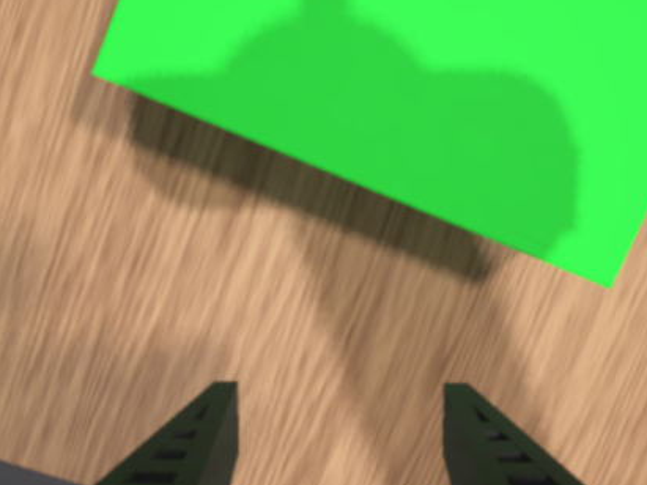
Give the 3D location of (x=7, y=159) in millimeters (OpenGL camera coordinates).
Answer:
(-120, 31, -271)

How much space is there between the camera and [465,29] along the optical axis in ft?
0.653

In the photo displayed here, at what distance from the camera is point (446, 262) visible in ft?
0.935

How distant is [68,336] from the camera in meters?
0.286

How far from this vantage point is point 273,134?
203 mm

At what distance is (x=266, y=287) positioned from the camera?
0.934 feet

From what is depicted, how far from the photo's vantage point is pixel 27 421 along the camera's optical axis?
292mm

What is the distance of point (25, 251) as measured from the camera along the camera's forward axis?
0.279m

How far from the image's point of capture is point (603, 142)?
0.678 feet

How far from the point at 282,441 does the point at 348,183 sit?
108 mm

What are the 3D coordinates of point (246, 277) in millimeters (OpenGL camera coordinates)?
(-30, -14, -284)

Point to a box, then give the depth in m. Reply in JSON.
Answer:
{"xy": [462, 2], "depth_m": 0.197}
